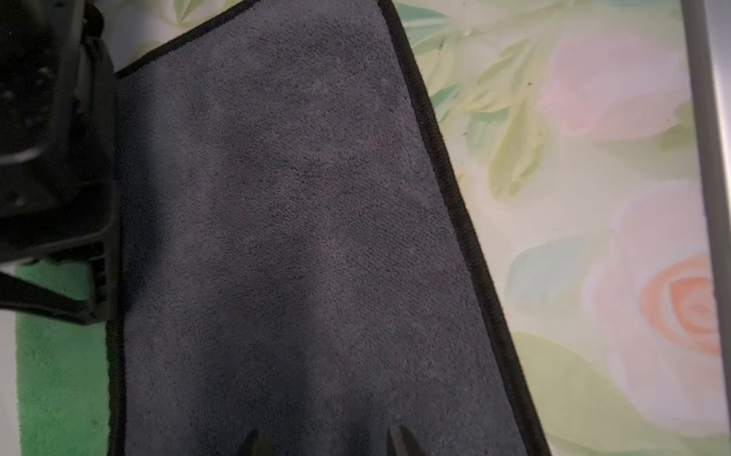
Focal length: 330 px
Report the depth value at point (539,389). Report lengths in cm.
Roughly 12.7 cm from the viewpoint.
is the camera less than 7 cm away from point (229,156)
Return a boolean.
False
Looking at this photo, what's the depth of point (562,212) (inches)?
Looks like 5.4 in.
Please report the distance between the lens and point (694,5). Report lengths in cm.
Approximately 14.3 cm.
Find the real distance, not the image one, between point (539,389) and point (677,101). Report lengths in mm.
113 mm or so.
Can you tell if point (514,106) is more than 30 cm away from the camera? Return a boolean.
False
